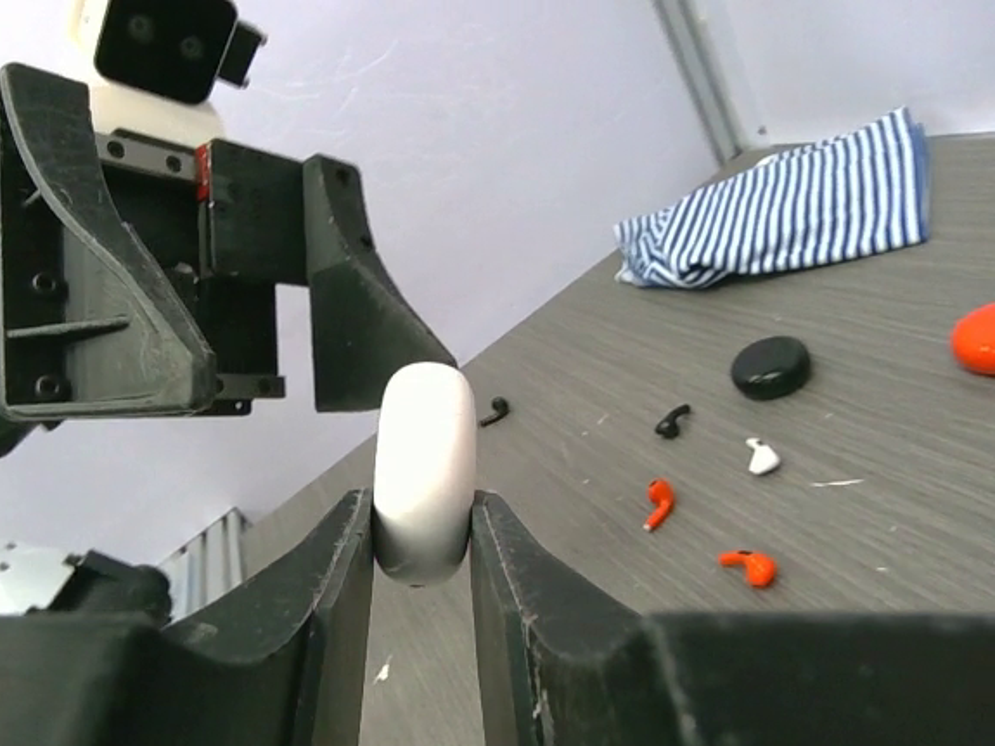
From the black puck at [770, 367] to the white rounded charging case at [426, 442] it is 37.1 centimetres.
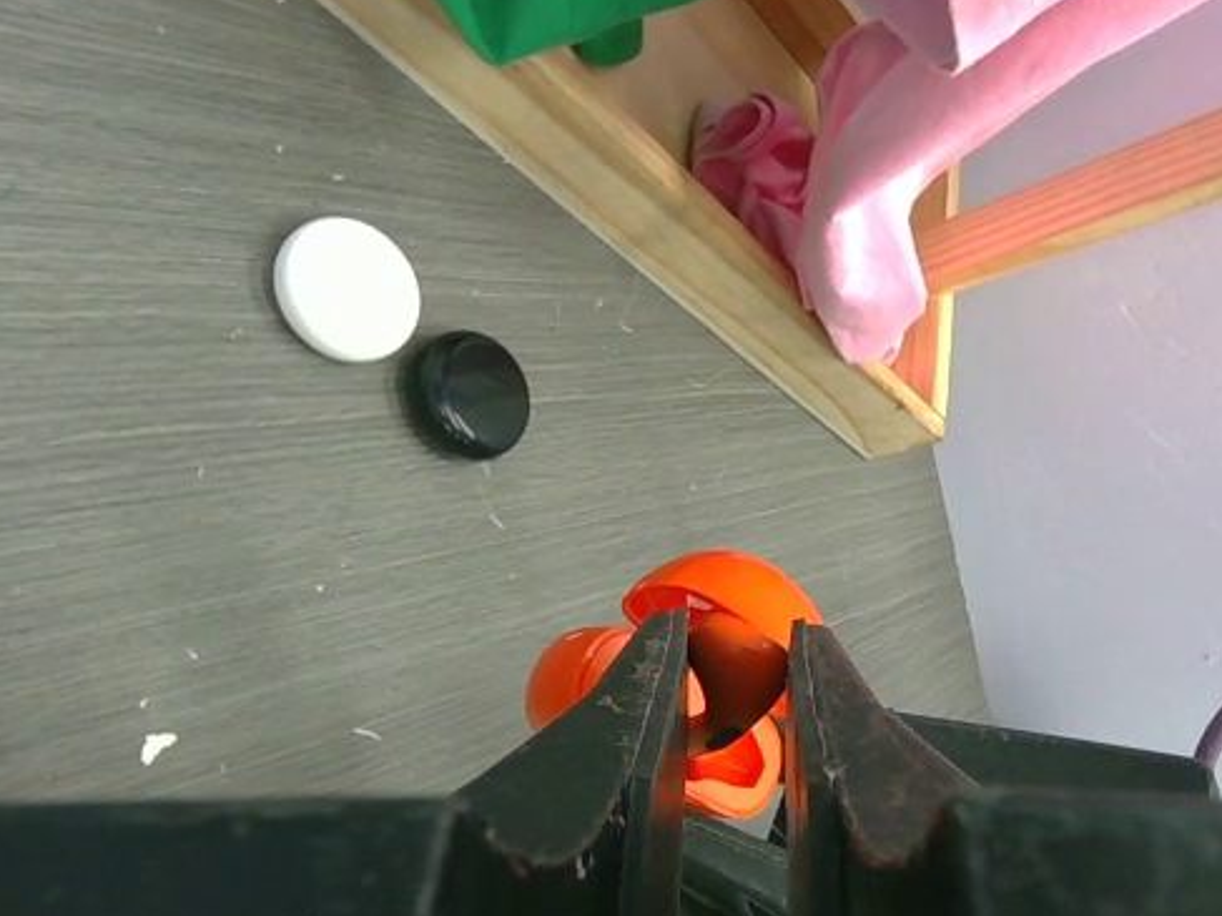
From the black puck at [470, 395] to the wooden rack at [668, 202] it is 13.3 centimetres.
